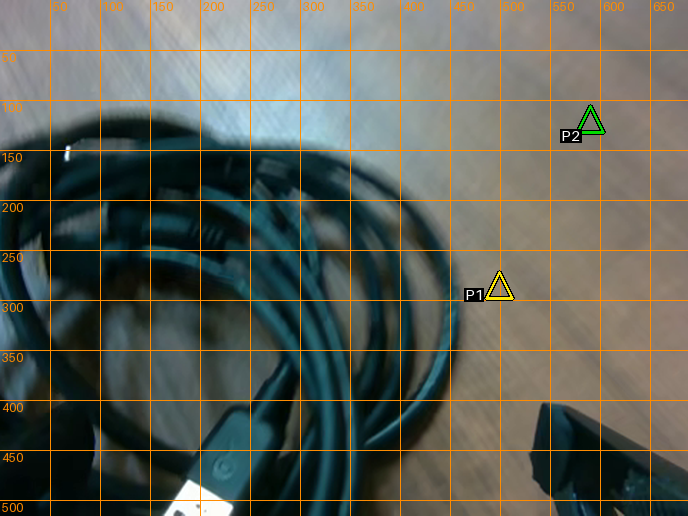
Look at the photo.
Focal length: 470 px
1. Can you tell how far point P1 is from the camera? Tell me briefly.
The camera is 14.8 centimetres from point P1.
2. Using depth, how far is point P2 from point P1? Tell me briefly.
Close to 8.1 centimetres.
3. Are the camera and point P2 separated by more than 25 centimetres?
no
